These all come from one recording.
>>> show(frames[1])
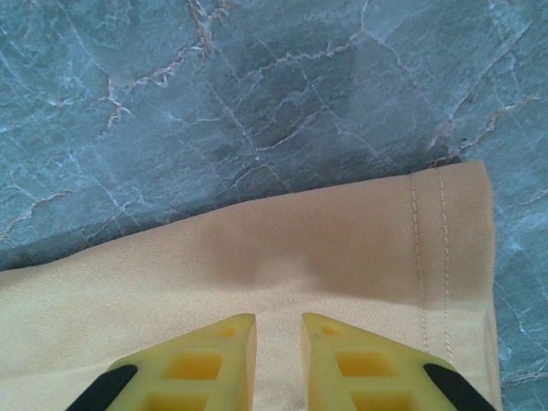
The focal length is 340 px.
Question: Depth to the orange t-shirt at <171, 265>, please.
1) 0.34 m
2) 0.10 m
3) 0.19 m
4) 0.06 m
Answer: 2)

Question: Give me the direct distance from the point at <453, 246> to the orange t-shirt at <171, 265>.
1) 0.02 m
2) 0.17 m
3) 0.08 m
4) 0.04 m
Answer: 3)

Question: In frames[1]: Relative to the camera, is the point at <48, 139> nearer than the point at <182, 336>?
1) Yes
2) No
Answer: 2)

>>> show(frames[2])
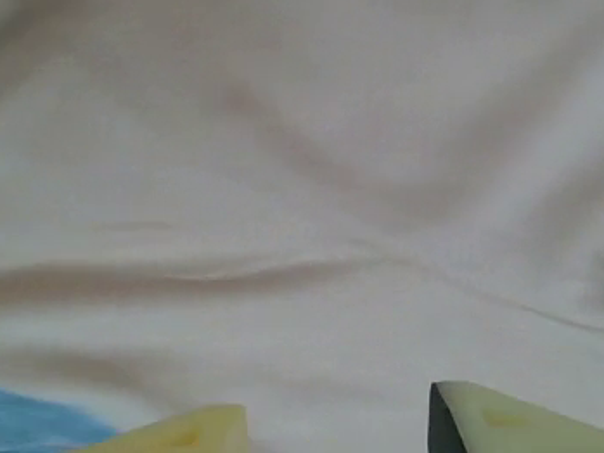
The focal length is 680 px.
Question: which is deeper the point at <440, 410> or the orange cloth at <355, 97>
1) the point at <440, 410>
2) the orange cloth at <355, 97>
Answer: 2)

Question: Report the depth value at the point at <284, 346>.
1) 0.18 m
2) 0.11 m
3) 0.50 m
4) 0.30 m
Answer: 1)

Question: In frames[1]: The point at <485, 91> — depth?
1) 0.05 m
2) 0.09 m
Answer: 2)

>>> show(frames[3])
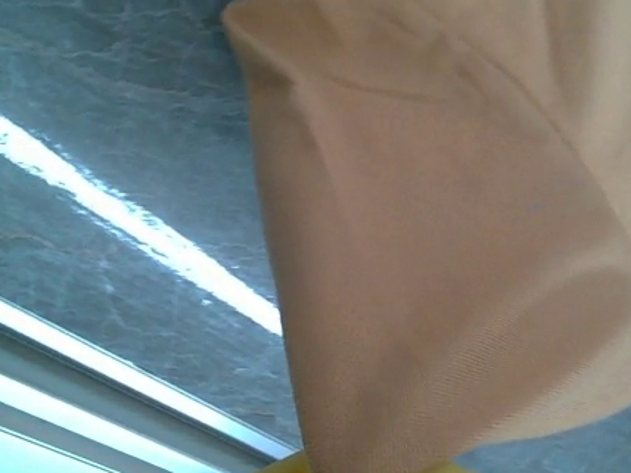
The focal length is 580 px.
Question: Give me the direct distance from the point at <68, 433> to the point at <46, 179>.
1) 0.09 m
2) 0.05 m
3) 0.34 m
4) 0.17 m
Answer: 1)

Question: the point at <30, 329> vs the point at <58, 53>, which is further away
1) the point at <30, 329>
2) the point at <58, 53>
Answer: 1)

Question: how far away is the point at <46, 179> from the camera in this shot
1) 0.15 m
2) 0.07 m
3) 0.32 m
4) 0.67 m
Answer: 1)

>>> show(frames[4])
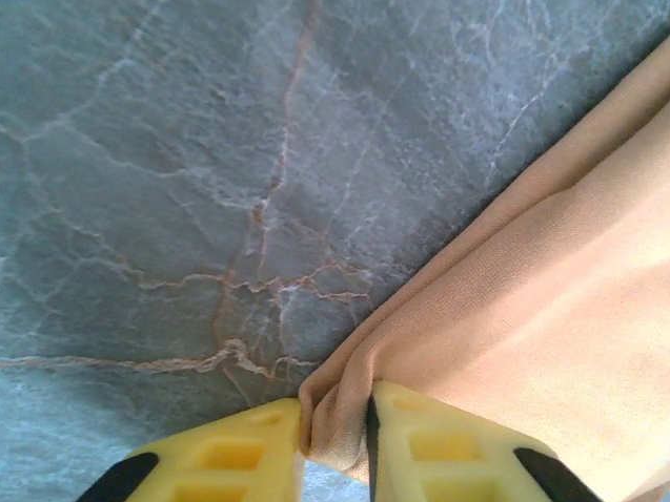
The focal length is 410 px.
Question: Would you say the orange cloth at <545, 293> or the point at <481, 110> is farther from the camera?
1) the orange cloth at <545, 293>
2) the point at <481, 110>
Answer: 1)

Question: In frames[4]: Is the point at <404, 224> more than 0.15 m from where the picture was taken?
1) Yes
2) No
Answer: 2)

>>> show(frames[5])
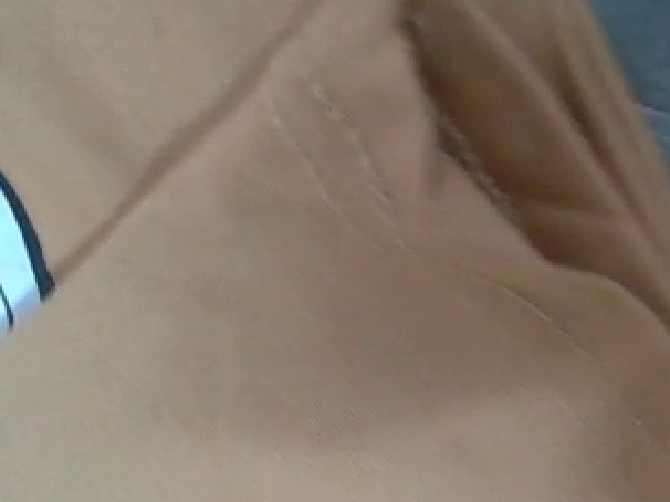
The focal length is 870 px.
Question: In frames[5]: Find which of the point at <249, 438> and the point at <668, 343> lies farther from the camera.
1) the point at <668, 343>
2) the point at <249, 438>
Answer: 2)

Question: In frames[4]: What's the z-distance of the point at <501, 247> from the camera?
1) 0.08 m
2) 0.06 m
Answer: 1)

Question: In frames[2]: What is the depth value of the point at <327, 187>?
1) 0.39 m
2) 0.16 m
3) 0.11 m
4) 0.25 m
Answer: 2)

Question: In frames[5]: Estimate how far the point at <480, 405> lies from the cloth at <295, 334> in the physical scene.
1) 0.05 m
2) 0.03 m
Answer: 2)

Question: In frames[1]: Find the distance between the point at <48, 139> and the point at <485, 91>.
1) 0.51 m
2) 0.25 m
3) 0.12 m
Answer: 3)

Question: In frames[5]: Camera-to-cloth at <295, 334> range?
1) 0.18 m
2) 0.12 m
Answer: 2)

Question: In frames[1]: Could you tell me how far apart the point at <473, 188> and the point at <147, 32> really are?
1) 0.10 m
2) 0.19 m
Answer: 1)

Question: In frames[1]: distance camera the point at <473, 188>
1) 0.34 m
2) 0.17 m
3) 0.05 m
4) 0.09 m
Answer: 4)

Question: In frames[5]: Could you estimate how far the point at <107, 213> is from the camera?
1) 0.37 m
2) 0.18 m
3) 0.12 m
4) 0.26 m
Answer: 3)

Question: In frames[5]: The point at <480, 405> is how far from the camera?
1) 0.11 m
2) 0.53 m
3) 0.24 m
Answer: 1)

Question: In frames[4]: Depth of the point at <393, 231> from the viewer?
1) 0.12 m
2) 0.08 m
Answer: 2)

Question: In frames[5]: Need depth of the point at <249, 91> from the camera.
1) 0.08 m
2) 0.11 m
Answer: 2)

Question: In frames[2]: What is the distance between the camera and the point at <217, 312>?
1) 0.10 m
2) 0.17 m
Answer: 2)

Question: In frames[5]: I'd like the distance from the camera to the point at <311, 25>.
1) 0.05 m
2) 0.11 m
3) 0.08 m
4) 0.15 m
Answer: 2)

